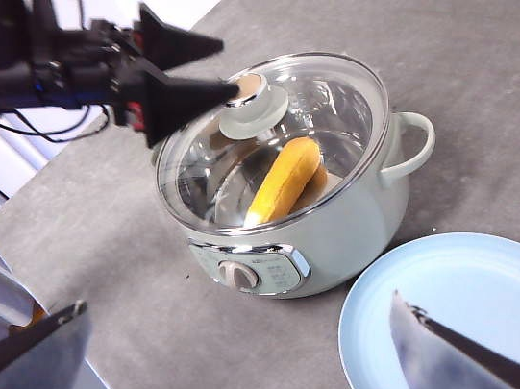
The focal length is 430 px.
1. What's the approach distance from the fingertips to the corn at (297, 162)?
A: 33.4 cm B: 19.7 cm
A
2. How much lateral travel brings the tool tip in line with the light-blue plate at (477, 282)?
A: right 21.2 cm B: left 21.2 cm
A
3. Am I to the right of the corn at (297, 162), meaning I should slide left?
A: No B: Yes
A
4. With 40 cm more along my pointing direction, would I still be short of the light-blue plate at (477, 282)?
A: No B: Yes
A
